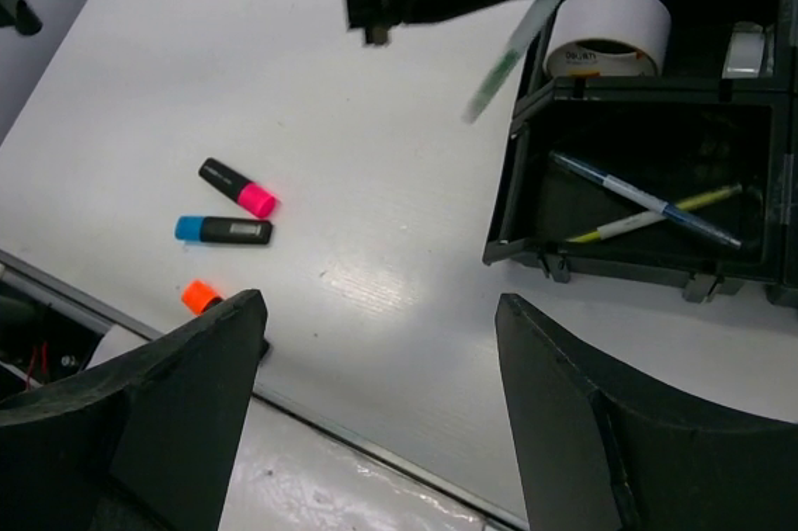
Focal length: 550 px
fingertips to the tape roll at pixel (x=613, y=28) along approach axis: 27.2 cm
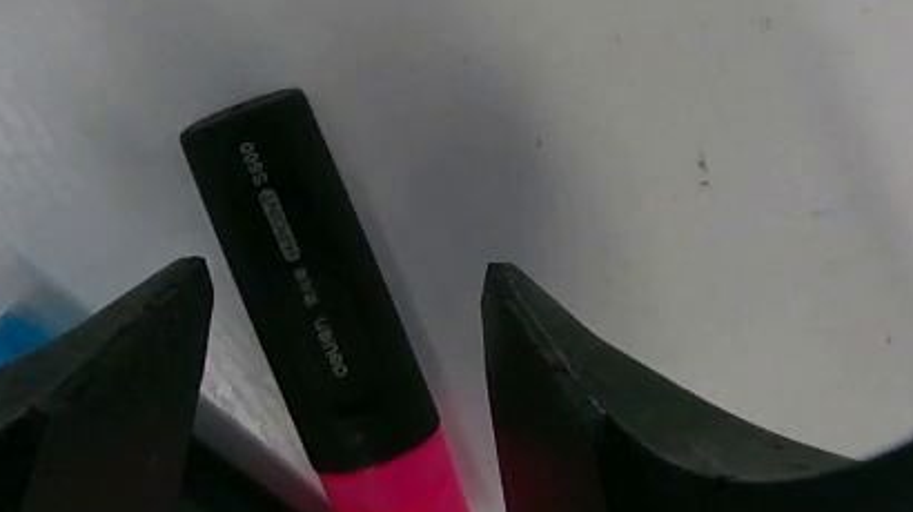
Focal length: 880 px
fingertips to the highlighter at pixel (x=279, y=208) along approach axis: 1.5 cm
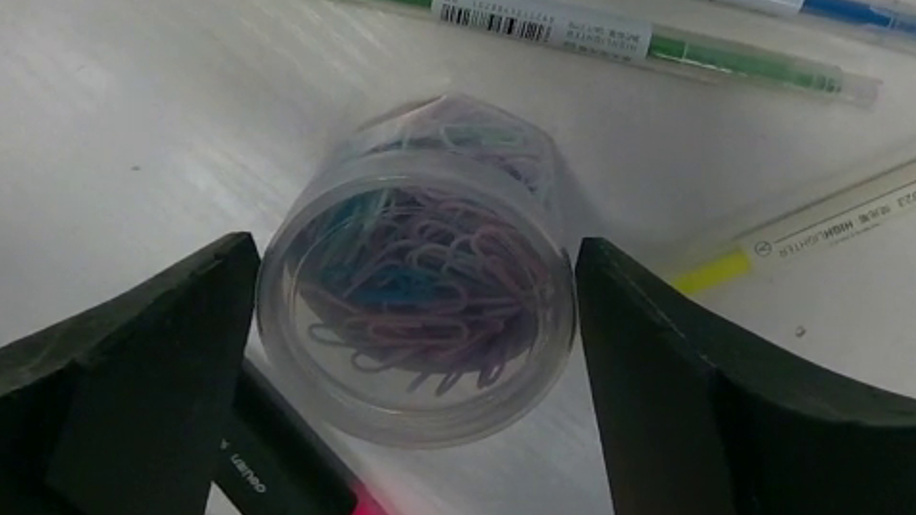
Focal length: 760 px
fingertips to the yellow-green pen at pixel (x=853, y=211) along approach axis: 2.5 cm
